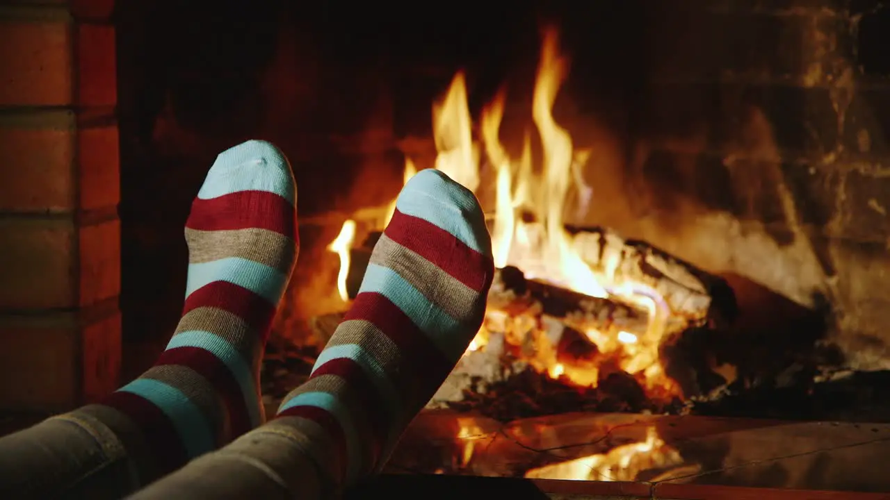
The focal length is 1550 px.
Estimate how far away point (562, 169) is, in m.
1.640
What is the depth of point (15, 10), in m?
1.284
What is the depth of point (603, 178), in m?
1.658
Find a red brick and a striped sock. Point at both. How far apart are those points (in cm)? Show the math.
Red brick: at (98, 167), depth ≈ 132.6 cm
Striped sock: at (213, 319), depth ≈ 124.6 cm
Offset across the image ≈ 16.8 cm
Depth offset = 132.6 - 124.6 = 8.0 cm
Total distance = √(offset across the image² + depth offset²) = √(16.8² + 8.0²) = 18.6 cm
